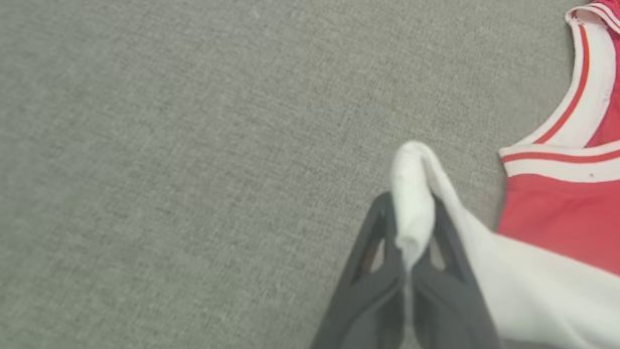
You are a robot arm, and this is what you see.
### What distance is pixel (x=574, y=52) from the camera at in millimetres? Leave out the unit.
275

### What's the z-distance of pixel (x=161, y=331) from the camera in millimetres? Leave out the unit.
167

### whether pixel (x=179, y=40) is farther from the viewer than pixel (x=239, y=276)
Yes

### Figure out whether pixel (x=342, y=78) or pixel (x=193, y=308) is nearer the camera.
pixel (x=193, y=308)

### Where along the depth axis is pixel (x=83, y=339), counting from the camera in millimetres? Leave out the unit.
165

